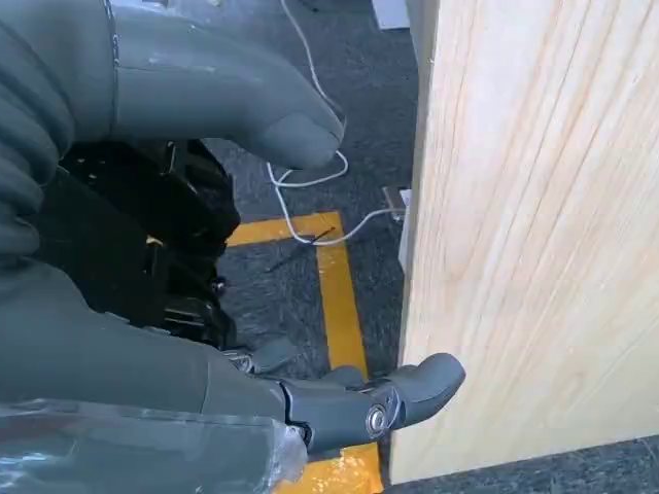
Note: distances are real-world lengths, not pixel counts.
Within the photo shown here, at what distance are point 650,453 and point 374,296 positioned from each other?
530 mm

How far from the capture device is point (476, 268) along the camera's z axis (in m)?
0.289

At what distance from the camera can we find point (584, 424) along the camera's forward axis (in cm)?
58.0

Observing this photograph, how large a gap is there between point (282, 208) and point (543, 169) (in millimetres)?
905

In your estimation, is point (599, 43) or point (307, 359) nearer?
point (599, 43)

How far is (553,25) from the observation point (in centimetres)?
17.4

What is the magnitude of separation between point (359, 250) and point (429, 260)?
28.92 inches

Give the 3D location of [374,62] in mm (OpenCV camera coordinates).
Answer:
(161, -658, 1582)

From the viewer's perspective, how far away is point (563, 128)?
0.213m

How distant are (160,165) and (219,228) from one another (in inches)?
3.83

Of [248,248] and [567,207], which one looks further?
[248,248]

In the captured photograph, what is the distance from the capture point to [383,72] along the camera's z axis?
154.0 cm

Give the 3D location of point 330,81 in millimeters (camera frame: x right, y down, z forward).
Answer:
(3, -555, 1497)

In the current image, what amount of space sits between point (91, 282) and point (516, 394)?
41.8 centimetres

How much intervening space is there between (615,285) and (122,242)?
36.0 cm

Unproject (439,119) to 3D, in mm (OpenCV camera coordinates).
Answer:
(50, -58, 201)

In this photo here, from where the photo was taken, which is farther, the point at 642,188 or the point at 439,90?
the point at 642,188

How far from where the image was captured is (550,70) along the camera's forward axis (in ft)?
0.620

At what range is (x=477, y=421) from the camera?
1.685 ft

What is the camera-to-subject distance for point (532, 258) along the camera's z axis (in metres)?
0.289

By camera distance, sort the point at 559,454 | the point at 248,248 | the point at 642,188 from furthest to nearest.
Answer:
1. the point at 248,248
2. the point at 559,454
3. the point at 642,188

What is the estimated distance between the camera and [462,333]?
1.156ft

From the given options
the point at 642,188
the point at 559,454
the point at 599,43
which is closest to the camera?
the point at 599,43
